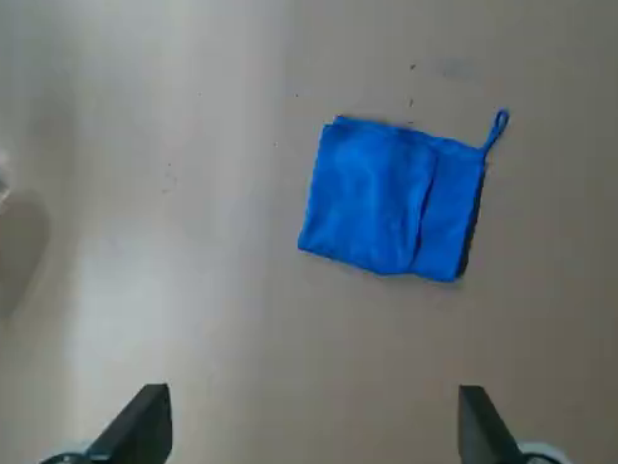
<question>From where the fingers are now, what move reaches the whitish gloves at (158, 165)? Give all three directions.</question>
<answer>Not in frame</answer>
